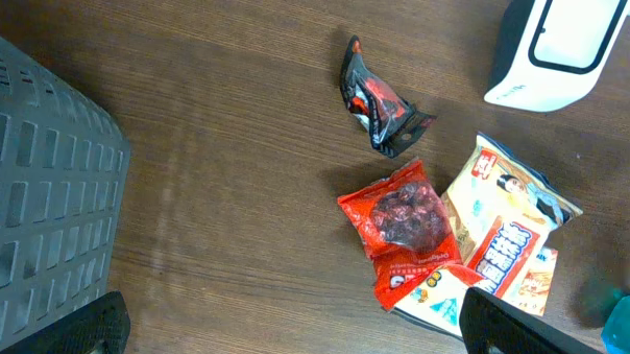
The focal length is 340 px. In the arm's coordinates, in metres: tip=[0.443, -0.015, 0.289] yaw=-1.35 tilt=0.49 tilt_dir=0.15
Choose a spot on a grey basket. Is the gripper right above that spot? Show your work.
Grey basket: pixel (47, 146)
Where the gripper would land: (286, 225)
Offset right in the picture ≈ -0.158 m
Offset up in the picture ≈ 0.064 m
Picture right, in the arm's axes = (cos(yaw), sin(yaw)) = (cos(-1.35), sin(-1.35)) = (0.219, -0.976)
Picture up, in the arm's axes = (-sin(yaw), cos(yaw)) = (0.976, 0.219)
Move = offset right × picture right + offset up × picture up = -0.158 × (0.219, -0.976) + 0.064 × (0.976, 0.219) = (0.028, 0.168) m
Target = tip + move = (0.443, -0.015) + (0.028, 0.168) = (0.471, 0.153) m
Length of the move = √(0.028² + 0.168²) = 0.170 m
Lined up (within 0.02 m)? 0.170 ≥ 0.02, so no
